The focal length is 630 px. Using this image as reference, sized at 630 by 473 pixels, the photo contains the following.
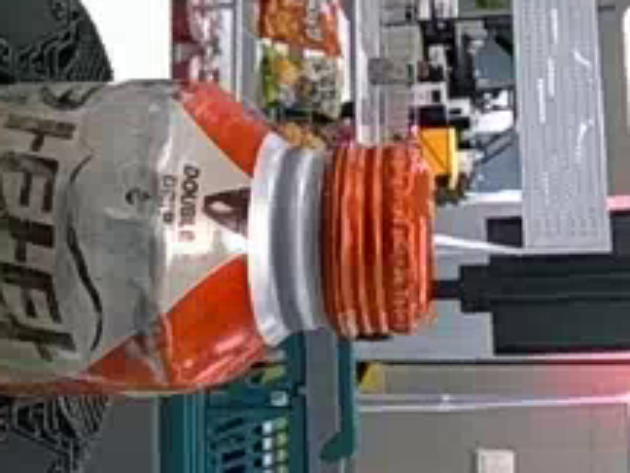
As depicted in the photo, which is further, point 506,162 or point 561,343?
point 506,162

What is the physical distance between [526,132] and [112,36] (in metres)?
1.092

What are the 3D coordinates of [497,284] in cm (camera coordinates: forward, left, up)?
(141.8, -41.6, -11.0)

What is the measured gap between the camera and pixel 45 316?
0.118 metres

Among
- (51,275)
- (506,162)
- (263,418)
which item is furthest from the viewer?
(506,162)

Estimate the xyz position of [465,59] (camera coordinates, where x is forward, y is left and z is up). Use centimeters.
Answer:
(801.6, -193.3, 226.3)

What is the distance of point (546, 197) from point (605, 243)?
0.168m

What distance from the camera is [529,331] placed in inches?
58.31

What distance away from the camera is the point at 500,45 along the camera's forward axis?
24.816 feet

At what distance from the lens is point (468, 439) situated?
214.8 centimetres

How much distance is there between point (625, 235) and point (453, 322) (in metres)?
0.863

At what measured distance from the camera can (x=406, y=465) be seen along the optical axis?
219.5 cm

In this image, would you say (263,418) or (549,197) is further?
(549,197)

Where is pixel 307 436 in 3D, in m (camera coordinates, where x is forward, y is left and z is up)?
(0.520, 0.005, -0.165)

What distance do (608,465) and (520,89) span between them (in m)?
1.317

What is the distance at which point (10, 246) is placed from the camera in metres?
0.116

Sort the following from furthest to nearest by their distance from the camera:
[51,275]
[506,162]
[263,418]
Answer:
1. [506,162]
2. [263,418]
3. [51,275]

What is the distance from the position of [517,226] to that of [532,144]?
209mm

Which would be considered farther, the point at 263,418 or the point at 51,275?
the point at 263,418

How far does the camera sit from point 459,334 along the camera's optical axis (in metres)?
2.203

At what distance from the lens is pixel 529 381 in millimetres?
2110

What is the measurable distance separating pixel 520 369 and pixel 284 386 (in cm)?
177.9

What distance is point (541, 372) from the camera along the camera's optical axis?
82.88 inches
